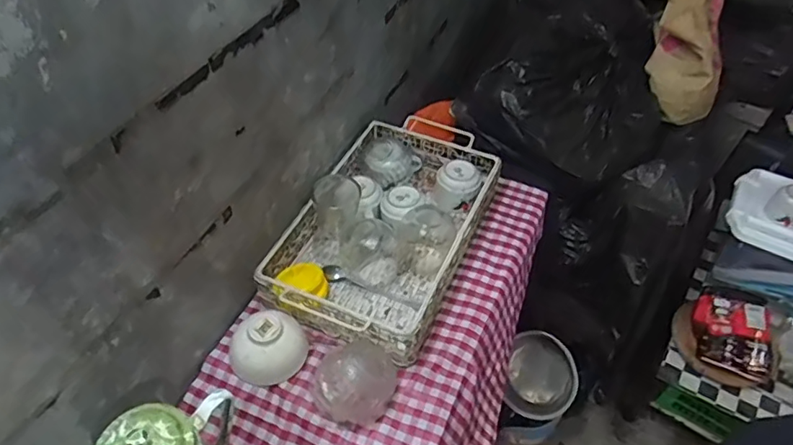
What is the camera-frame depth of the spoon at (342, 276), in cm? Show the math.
Edges: (323, 272), (419, 303)
True size across the view ≈ 15.9 cm
Size in pixels = sqrt((419 - 323)^2 + (303 - 272)^2) = 101 px
Focal length ≈ 560 px
Distance = focal length * true size / size in pixels = 560 * 15.9 / 101 = 88.2 cm
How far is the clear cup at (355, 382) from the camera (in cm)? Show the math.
Edges: (363, 339), (363, 426)
True size across the view ≈ 11.7 cm
Size in pixels = 426 - 339 = 87 px
Distance = focal length * true size / size in pixels = 560 * 11.7 / 87 = 75.3 cm
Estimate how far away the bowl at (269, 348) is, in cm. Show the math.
Edges: (229, 347), (309, 347)
True size across the view ≈ 11.3 cm
Size in pixels = 309 - 229 = 80 px
Distance = focal length * true size / size in pixels = 560 * 11.3 / 80 = 79.1 cm
